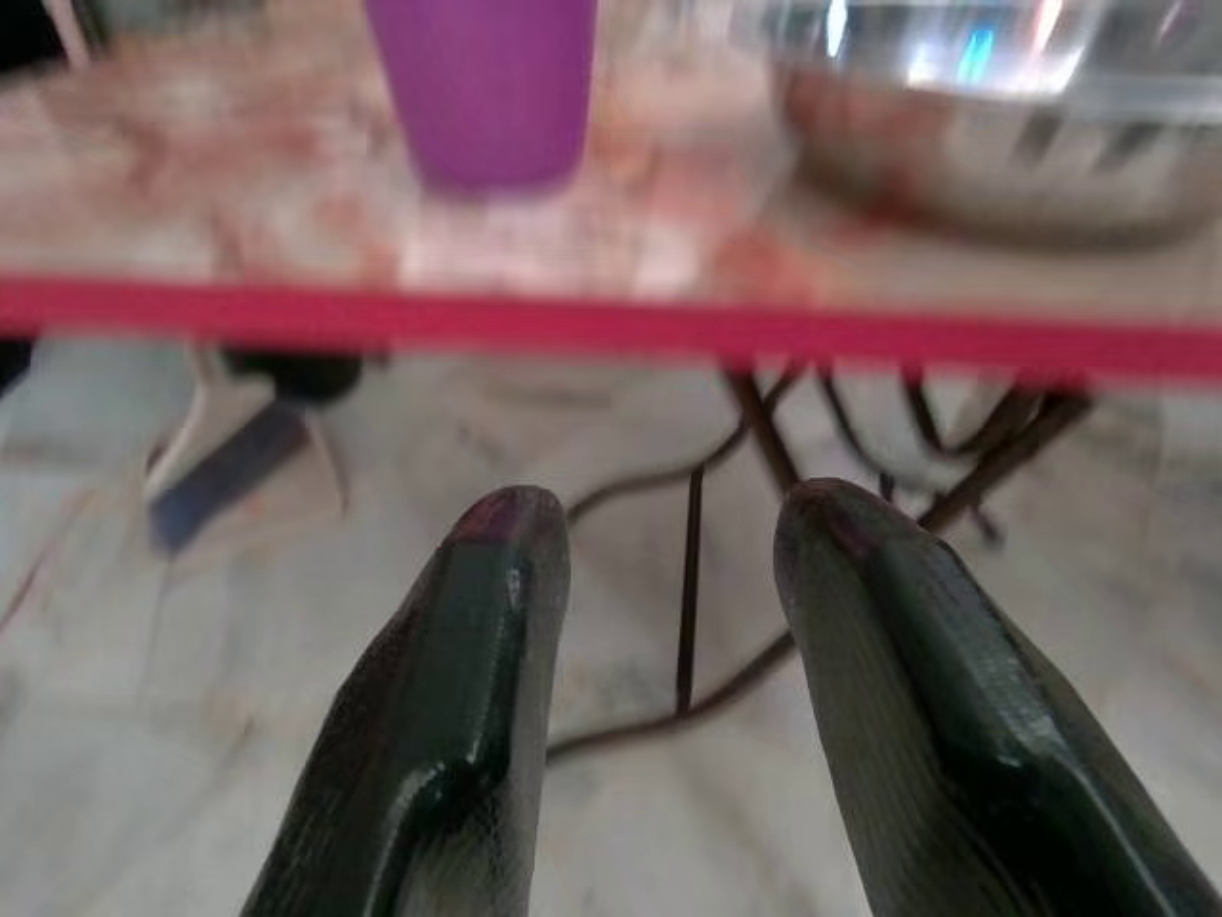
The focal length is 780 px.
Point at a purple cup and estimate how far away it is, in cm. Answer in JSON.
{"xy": [484, 86], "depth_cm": 20.5}
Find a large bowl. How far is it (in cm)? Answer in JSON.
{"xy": [993, 106], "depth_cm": 16.3}
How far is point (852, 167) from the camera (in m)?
0.210
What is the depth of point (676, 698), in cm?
89.6
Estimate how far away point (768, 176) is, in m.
0.240
